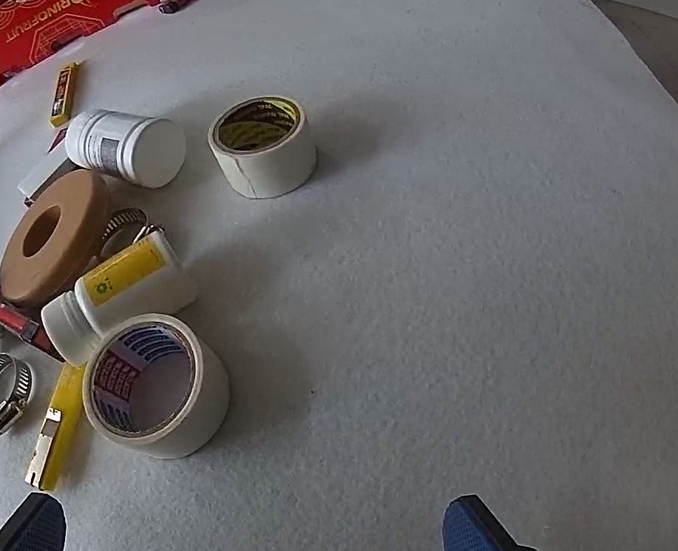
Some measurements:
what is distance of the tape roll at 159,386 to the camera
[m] approx. 0.178m
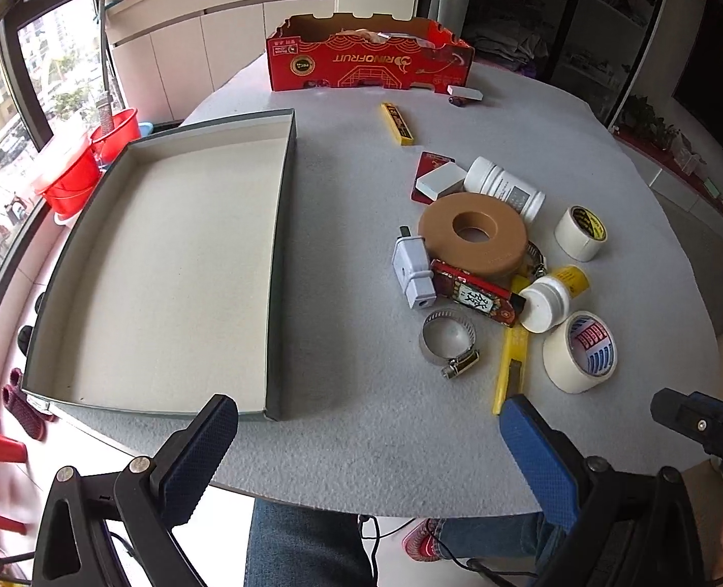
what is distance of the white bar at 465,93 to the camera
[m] approx. 0.367m
